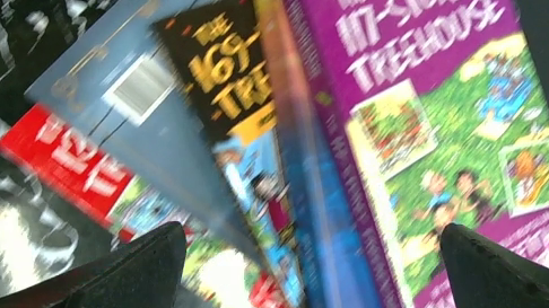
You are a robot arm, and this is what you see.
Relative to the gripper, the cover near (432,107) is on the right.
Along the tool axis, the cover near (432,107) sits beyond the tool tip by nine centimetres.
